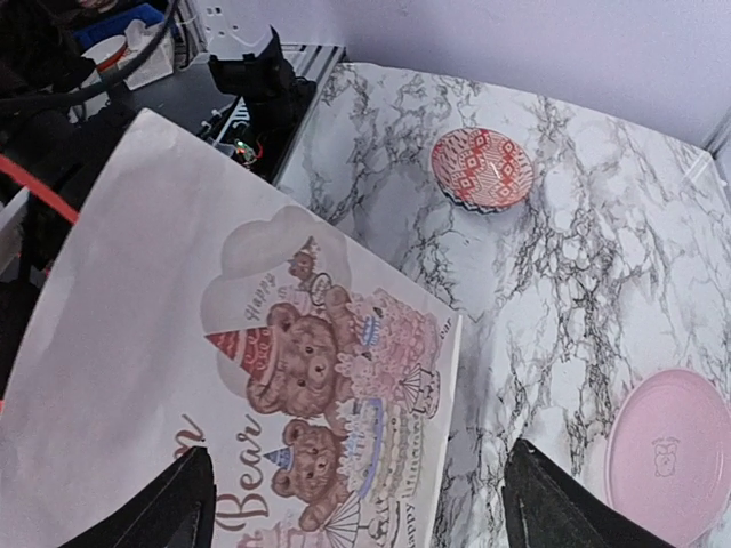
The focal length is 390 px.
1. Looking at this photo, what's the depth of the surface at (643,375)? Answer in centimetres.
34.7
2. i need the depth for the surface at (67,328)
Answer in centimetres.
11.5
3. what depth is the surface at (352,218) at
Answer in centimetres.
45.0
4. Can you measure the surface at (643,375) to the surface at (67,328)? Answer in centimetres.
49.1
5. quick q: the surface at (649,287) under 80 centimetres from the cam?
Yes
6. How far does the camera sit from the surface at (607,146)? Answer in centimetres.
49.5
